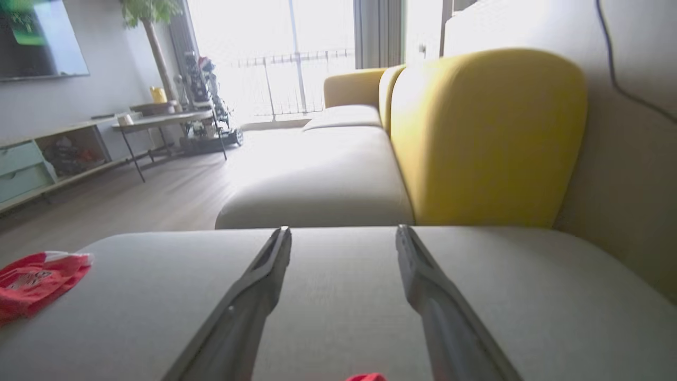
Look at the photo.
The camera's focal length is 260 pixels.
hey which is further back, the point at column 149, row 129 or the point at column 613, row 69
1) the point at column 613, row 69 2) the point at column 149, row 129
2

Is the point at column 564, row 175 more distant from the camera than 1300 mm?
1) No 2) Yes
1

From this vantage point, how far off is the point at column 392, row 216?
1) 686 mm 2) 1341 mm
1

